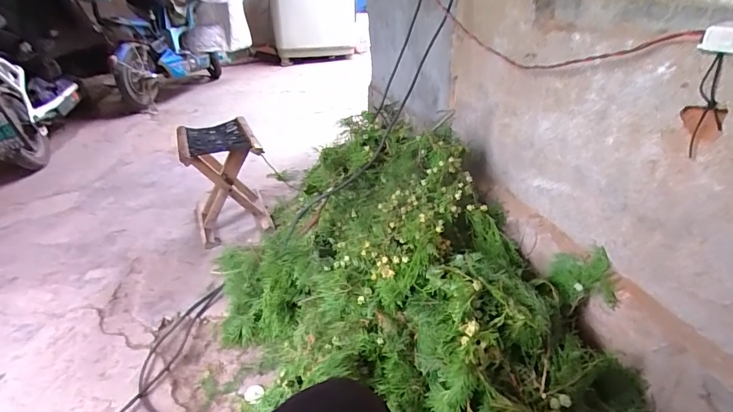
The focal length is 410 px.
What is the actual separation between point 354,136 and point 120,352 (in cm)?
85.0

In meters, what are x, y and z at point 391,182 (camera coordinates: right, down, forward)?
(0.064, -0.059, 1.043)

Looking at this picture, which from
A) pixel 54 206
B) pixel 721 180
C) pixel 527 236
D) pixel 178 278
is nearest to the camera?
pixel 721 180

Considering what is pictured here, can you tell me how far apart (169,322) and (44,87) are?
1514mm

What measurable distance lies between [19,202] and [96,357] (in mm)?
1084

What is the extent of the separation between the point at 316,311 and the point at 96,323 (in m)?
0.63

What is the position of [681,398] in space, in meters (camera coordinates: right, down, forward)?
(0.520, 0.319, 0.675)

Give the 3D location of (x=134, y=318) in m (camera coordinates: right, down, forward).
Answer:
(-0.630, 0.307, 1.108)

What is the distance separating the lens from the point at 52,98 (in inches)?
74.74

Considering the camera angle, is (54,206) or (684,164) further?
(54,206)

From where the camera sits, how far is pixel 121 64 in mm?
2213

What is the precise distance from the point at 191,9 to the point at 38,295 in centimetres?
200.0

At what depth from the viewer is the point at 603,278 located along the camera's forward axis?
2.621 feet

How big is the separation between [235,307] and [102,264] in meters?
0.60

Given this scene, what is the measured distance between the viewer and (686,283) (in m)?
0.67

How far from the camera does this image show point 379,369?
0.74 m

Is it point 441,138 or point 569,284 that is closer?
point 569,284

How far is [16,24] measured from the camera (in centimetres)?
193.7

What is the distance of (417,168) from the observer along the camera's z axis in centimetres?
105.8

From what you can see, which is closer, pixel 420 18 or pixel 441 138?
pixel 441 138

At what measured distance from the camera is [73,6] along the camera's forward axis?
201.0 cm

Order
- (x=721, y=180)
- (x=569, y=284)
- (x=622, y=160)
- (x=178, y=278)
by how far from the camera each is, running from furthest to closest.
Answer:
(x=178, y=278)
(x=569, y=284)
(x=622, y=160)
(x=721, y=180)

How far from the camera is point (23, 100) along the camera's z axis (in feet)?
5.83
